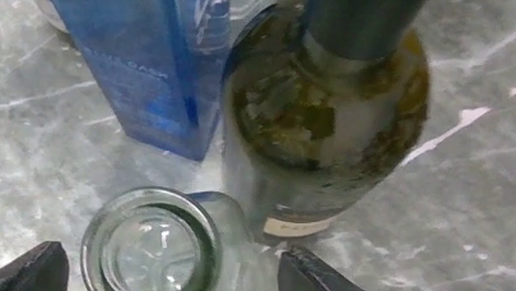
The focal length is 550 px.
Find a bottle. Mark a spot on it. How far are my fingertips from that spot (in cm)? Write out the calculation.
Where the fingertips would meet: at (172, 258), depth ≈ 14.9 cm
Bottle: at (324, 96), depth ≈ 16.9 cm
Forward = object depth - fingertip depth = 16.9 - 14.9 = 2.0 cm
Right of the fingertips ≈ 4.6 cm
Down from the fingertips ≈ -4.7 cm
Total distance = √(forward² + right² + down²) = √(2.0² + 4.6² + (-4.7)²) = 6.9 cm
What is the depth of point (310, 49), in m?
0.155
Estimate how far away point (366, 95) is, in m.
0.168
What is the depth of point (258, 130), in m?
0.194
